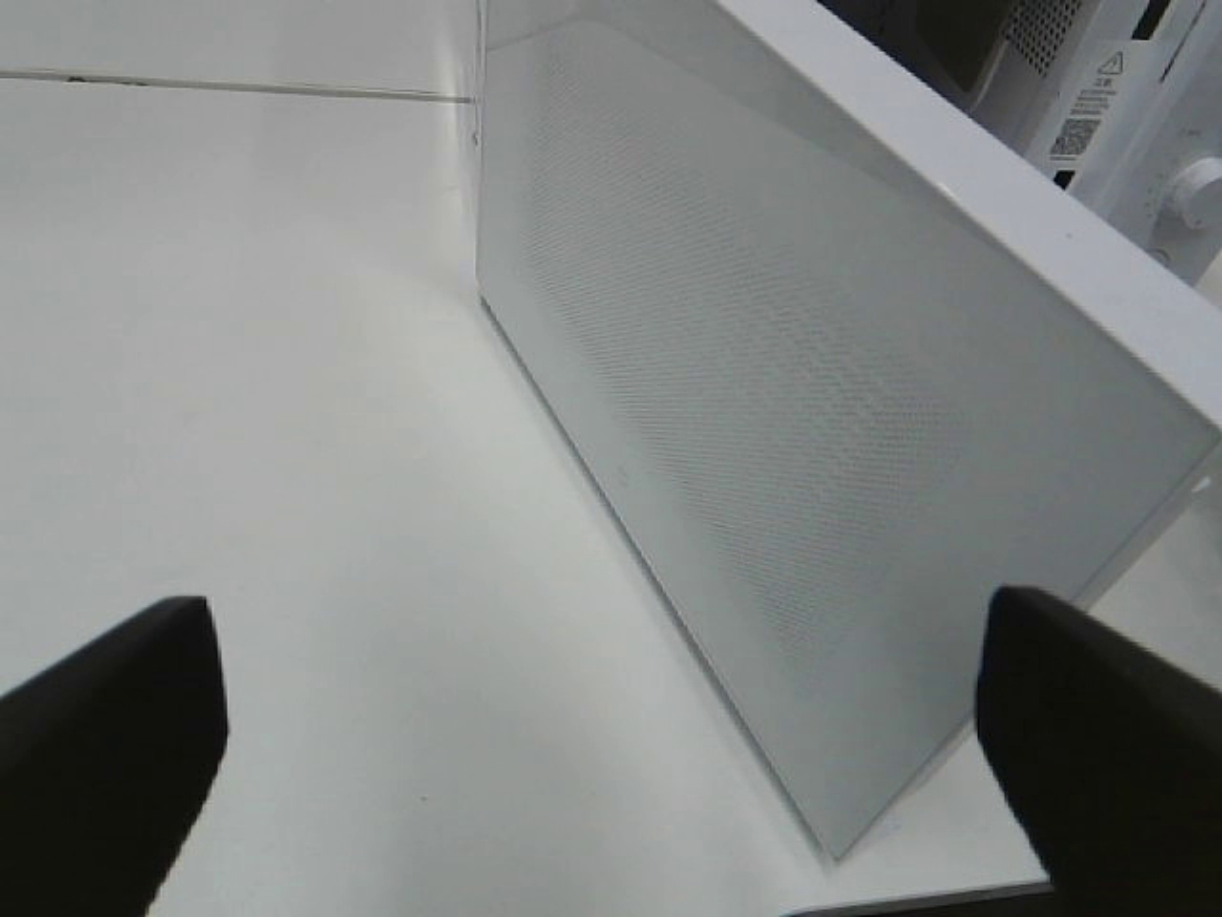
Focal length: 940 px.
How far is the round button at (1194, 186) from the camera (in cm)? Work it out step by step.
Real size ≈ 3.7 cm
Edges: (1194, 163), (1194, 228)
Size in pixels = 228 - 163 = 65 px
Depth = focal length × real size / size in pixels = 940 × 3.7 / 65 = 53.5 cm
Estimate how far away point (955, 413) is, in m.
0.23
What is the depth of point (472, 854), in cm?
33.7
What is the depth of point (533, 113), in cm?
40.5
